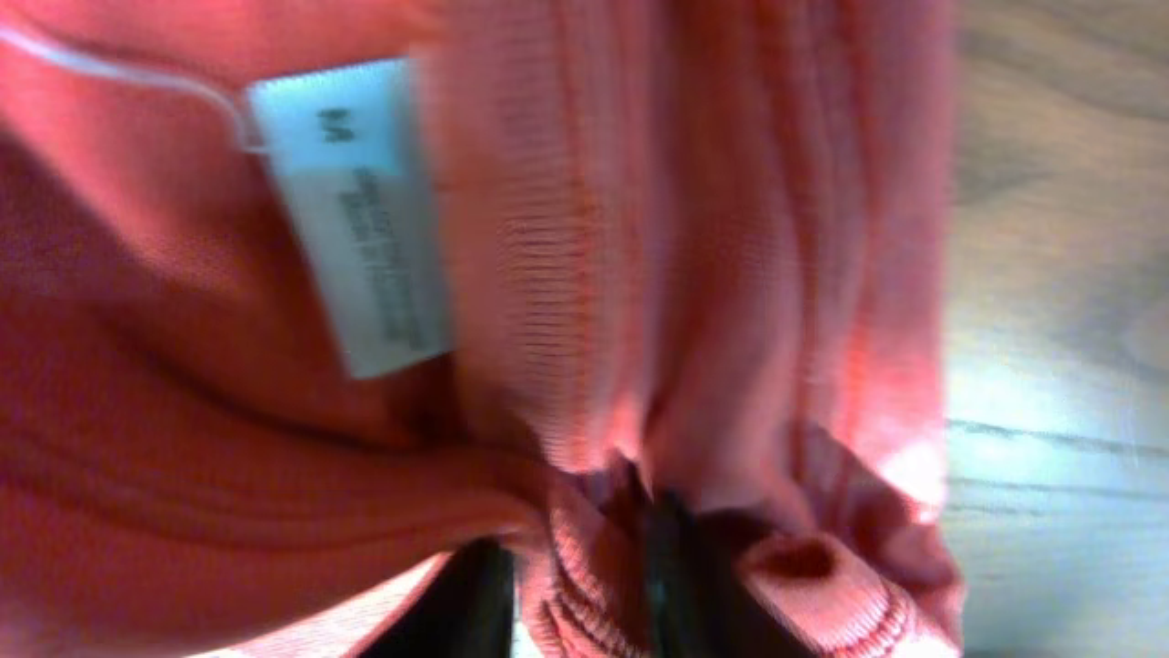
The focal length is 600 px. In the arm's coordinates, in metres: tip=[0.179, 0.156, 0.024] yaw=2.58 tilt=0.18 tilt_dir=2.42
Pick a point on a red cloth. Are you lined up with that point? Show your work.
Red cloth: pixel (687, 148)
Where the gripper would land: (573, 524)
Offset right in the picture ≈ 0.023 m
Offset up in the picture ≈ 0.056 m
Picture right, in the arm's axes = (cos(yaw), sin(yaw)) = (cos(2.58), sin(2.58)) = (-0.846, 0.533)
Picture up, in the arm's axes = (-sin(yaw), cos(yaw)) = (-0.533, -0.846)
Move = offset right × picture right + offset up × picture up = 0.023 × (-0.846, 0.533) + 0.056 × (-0.533, -0.846) = (-0.049, -0.035) m
New position = tip + move = (0.179, 0.156) + (-0.049, -0.035) = (0.130, 0.121) m
Distance to move = √((-0.049)² + (-0.035)²) = 0.060 m
Lined up (within 0.02 m)? 0.060 ≥ 0.02, so no
